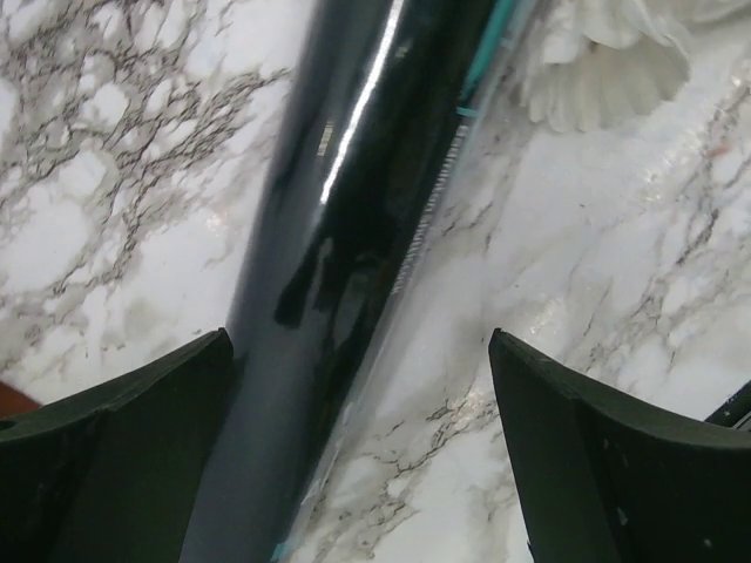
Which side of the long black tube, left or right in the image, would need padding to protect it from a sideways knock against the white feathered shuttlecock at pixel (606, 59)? Right
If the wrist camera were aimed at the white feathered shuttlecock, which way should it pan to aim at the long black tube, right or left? Left
